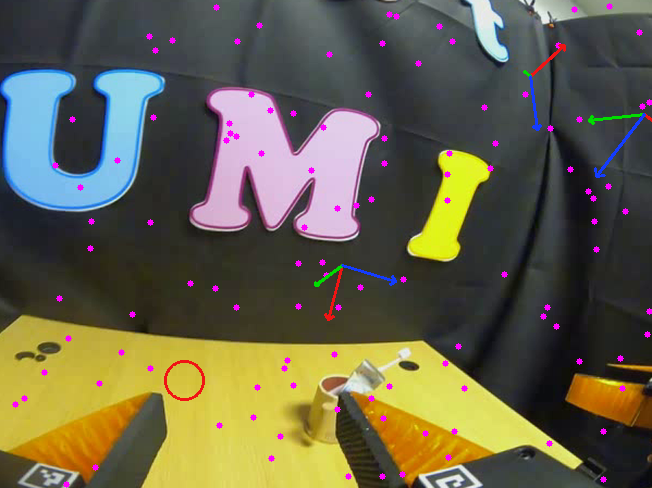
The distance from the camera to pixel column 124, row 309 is 63.9 cm.
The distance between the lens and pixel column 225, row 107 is 54.8 cm.
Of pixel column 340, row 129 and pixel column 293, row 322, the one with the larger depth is pixel column 293, row 322.
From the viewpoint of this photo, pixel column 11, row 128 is 40.6 cm away.
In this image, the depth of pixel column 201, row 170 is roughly 57.6 cm.
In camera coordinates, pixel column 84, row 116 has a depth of 46.2 cm.
